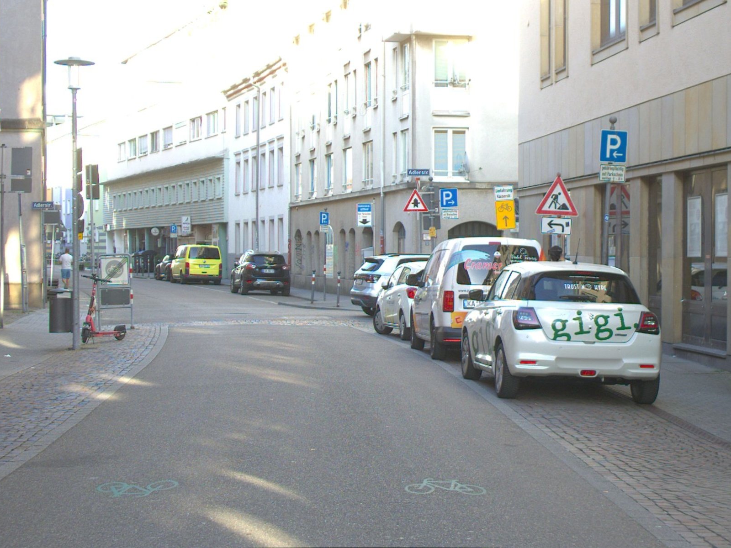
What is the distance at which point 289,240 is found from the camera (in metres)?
72.1

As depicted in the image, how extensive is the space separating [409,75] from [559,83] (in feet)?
55.4

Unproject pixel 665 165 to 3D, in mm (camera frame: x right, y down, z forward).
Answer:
(4652, -1667, 24230)

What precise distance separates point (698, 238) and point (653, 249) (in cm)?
193

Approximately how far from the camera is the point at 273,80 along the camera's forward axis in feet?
243

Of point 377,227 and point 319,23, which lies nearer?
point 377,227

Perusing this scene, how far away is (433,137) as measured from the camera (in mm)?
46054

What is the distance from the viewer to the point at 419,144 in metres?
47.6

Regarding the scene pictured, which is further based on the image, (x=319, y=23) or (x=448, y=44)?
(x=319, y=23)

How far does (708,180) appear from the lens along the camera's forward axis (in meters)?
23.0

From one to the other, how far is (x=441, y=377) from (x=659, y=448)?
6422 mm

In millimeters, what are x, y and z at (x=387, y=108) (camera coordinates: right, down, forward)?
(732, -5393, 51383)

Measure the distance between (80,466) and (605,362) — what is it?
6.74 m

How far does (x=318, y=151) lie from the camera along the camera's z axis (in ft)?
211

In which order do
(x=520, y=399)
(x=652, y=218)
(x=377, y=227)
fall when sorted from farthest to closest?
(x=377, y=227) → (x=652, y=218) → (x=520, y=399)

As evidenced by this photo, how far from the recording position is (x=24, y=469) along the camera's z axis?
11.5 metres

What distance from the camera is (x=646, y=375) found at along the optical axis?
1640 centimetres

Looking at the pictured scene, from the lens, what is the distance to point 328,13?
201 ft

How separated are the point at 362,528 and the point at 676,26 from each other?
16663mm

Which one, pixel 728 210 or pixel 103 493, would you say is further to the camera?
pixel 728 210

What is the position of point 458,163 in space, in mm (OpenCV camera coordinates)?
(2763, -3243, 46379)

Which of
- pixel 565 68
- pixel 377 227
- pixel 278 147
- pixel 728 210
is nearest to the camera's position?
pixel 728 210

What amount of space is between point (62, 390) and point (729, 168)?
9.78 m
